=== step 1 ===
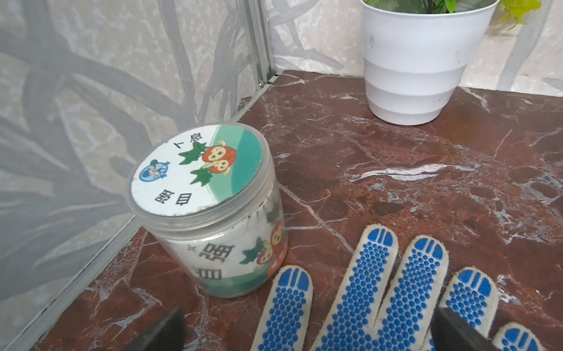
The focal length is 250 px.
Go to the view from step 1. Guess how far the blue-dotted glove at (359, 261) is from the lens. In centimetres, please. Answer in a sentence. It's roughly 18.3 cm from the lens.
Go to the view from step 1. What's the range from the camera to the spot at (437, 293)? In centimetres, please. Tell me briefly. About 16.0 cm from the camera.
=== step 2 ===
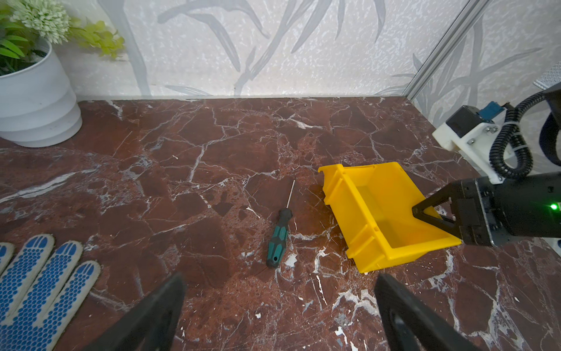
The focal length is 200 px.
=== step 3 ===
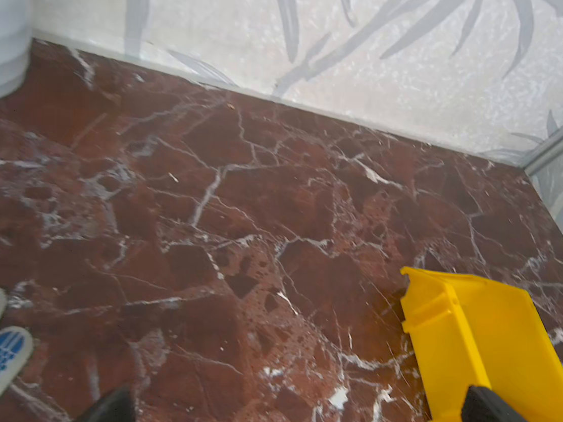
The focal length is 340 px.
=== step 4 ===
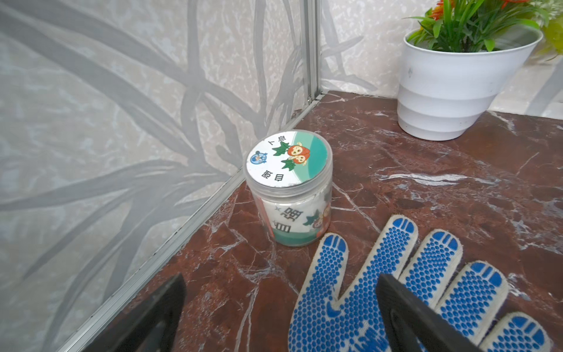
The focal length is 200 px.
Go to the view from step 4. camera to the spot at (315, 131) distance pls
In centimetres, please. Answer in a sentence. That's 35.5 cm.
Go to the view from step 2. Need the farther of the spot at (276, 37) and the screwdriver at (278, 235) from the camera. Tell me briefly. Farther: the spot at (276, 37)
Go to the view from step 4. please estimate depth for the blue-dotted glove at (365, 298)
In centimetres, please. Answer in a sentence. The camera is 16.9 cm from the blue-dotted glove at (365, 298).
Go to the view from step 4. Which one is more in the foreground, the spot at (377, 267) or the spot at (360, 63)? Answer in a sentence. That would be the spot at (377, 267).
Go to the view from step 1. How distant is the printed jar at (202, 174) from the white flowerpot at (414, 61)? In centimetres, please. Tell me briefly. approx 21.5 cm
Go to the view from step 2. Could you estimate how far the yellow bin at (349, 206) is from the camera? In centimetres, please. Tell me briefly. 29.1 cm or so.
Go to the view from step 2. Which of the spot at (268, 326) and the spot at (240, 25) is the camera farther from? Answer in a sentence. The spot at (240, 25) sits farther back.
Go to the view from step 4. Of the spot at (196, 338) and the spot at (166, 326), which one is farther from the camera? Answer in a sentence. The spot at (196, 338) is further.
